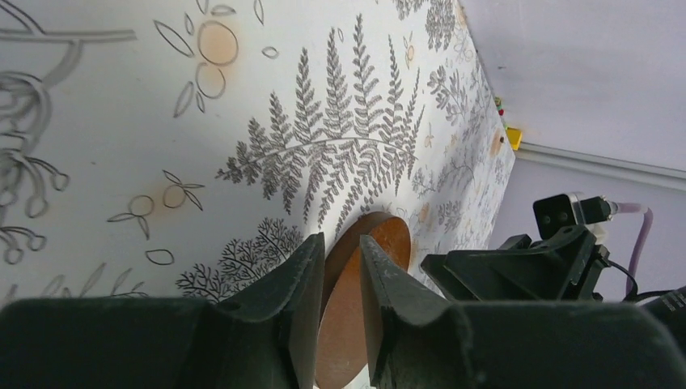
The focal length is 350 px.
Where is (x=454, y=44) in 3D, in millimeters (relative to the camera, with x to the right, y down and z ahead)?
(75, -106, 238)

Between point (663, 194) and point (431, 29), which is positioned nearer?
point (431, 29)

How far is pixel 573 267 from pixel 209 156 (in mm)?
266

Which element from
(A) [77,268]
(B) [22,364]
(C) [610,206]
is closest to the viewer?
(B) [22,364]

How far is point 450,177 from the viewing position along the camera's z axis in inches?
12.68

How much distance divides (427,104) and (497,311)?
21.0 centimetres

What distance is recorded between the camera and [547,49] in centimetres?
30.3

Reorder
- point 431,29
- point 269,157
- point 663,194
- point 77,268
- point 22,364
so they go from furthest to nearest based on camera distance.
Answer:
point 663,194
point 431,29
point 269,157
point 77,268
point 22,364

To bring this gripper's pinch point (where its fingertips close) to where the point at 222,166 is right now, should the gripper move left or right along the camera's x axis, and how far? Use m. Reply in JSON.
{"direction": "left", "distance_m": 0.035}

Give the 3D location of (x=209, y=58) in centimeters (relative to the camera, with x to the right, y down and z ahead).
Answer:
(-3.6, -3.7, 9.2)

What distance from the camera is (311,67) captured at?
12.6 centimetres

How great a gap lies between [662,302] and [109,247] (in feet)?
1.18

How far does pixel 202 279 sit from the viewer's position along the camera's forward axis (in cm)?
11.1

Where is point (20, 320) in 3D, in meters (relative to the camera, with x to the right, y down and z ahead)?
(-0.031, 0.012, 0.033)

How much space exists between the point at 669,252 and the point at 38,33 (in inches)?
31.11

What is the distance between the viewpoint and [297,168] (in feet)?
0.44

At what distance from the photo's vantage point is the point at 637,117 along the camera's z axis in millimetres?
392

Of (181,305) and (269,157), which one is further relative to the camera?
(269,157)

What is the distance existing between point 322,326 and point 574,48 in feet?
0.99

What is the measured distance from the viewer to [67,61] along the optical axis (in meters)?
0.07

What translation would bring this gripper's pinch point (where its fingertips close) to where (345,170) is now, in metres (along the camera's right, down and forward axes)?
(0.002, -0.032, 0.016)

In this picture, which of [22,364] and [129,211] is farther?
[129,211]

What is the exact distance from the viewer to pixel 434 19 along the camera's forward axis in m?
0.20

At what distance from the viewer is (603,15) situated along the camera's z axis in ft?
0.78

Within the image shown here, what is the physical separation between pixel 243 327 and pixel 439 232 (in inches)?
12.57

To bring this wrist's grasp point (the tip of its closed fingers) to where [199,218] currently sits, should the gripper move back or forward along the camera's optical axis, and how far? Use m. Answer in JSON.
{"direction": "back", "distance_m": 0.046}

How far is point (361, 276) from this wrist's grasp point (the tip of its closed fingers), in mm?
22
